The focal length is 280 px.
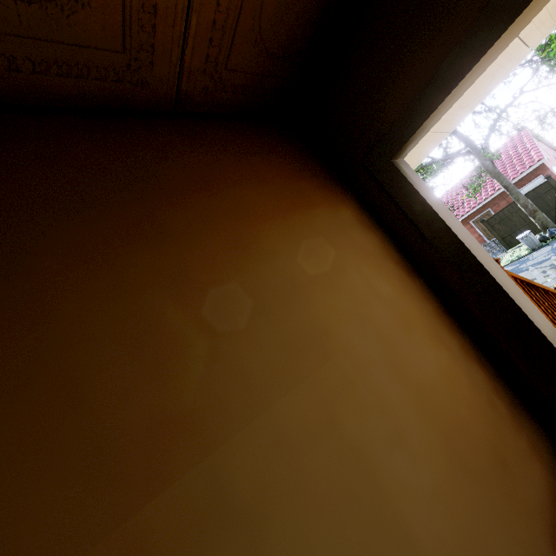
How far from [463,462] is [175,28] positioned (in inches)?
78.1

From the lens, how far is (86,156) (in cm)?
102

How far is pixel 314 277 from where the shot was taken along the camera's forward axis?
120 cm

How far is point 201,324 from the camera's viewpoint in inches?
34.9

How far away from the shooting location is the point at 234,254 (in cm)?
108

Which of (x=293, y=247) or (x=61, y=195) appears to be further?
(x=293, y=247)

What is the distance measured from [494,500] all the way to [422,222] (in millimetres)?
1223

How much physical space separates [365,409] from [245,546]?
0.53 m

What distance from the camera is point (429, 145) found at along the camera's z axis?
149 inches

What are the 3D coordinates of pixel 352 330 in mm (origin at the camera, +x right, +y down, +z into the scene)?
(305, 216, 1142)

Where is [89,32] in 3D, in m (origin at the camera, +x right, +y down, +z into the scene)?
(-0.64, -0.83, 0.94)

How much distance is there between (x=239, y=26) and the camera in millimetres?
1189

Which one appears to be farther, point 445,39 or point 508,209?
point 508,209

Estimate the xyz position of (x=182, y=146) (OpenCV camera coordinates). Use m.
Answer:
(-0.44, -0.60, 1.26)

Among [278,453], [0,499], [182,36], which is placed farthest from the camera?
[182,36]

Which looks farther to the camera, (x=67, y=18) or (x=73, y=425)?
(x=67, y=18)

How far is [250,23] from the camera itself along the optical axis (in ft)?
3.95

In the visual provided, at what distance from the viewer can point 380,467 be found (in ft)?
2.95

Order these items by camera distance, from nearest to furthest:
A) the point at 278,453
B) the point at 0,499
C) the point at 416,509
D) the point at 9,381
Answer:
the point at 0,499
the point at 9,381
the point at 278,453
the point at 416,509

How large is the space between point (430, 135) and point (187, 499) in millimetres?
4248

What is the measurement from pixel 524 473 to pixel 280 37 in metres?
2.21

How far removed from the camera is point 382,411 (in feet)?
3.31

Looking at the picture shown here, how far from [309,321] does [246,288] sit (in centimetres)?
28
